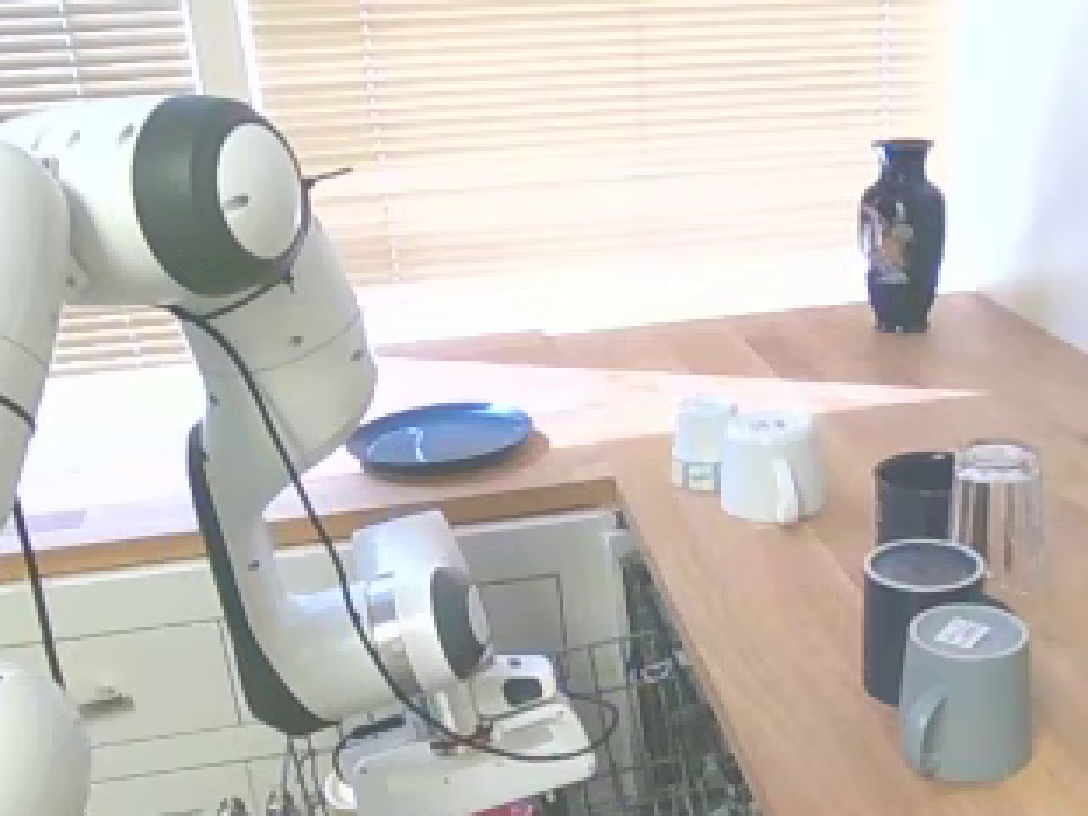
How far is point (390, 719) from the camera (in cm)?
111.9
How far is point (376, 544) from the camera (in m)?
1.048
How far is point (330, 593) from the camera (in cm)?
100.5
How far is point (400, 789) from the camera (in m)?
1.115
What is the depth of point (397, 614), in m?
0.980
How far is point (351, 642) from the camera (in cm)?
97.7
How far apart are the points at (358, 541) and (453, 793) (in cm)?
22.3
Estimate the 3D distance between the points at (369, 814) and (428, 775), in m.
0.057
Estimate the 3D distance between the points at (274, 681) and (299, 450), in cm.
19.1
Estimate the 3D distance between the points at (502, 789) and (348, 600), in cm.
23.2
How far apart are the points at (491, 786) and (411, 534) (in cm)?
22.6
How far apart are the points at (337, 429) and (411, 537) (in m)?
0.189
